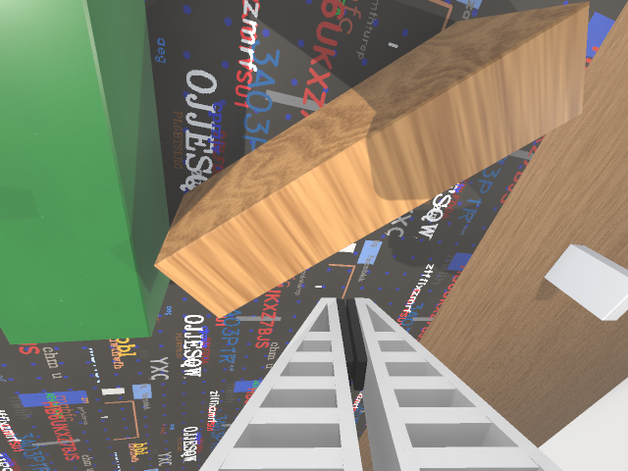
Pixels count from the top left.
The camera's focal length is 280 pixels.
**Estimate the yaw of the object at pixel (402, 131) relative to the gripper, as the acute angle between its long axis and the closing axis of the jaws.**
29 degrees.

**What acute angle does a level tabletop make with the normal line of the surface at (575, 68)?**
90 degrees.

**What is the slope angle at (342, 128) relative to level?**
90 degrees.

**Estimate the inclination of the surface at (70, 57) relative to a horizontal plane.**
0 degrees.

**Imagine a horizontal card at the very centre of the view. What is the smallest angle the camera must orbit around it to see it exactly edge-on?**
56 degrees.

